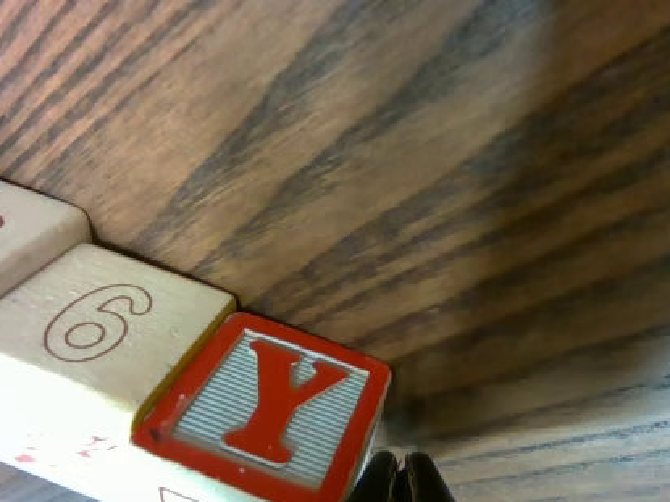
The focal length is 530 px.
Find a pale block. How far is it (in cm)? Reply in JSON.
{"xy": [63, 360], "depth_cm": 7.6}
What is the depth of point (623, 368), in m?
0.073
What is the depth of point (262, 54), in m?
0.064
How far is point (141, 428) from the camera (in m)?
0.073
